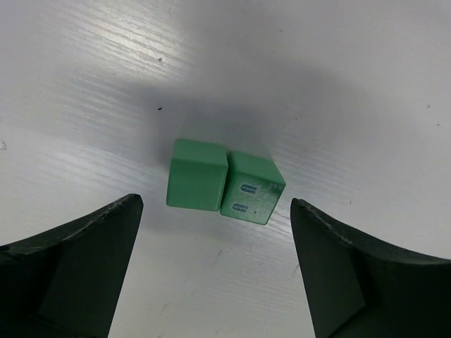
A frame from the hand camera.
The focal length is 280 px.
In this image, is the green block at x=198, y=172 narrower than 0.059 m? (yes/no)
yes

If I'm looking through this camera, how far away is the green block at x=198, y=172?
about 0.144 m

